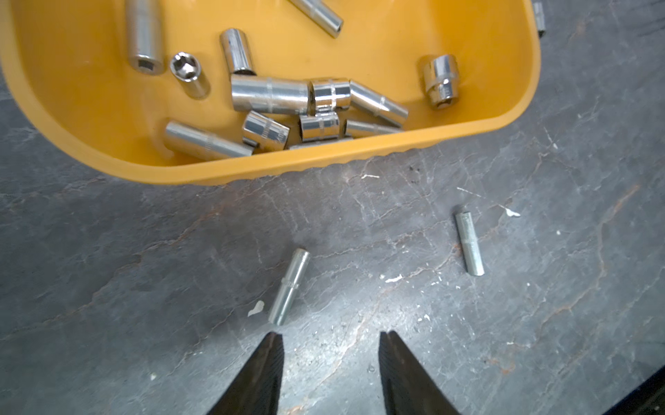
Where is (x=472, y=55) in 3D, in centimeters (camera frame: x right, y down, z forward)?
(10.4, -10.7, 17.0)

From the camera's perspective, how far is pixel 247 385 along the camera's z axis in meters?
0.064

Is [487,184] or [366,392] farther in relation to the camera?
[487,184]

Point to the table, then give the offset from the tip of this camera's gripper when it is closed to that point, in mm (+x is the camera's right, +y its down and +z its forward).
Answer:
(144, 269), offset (-110, -17, 42)

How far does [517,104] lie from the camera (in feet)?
0.426

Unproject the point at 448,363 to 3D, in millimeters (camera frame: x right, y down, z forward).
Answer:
(92, 111, 179)

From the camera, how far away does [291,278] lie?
0.512ft

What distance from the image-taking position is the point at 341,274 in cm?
16.5

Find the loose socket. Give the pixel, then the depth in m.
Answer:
(289, 286), 0.155 m

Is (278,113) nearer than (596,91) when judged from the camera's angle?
Yes

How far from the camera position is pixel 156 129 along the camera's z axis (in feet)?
0.453

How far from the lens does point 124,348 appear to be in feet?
0.433

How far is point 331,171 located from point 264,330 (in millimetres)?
110

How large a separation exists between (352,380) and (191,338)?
108 mm

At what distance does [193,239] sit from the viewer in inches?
5.70

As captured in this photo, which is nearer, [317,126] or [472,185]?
[317,126]

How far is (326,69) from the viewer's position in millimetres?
170

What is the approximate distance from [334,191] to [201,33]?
0.131m

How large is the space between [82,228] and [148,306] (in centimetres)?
5.5
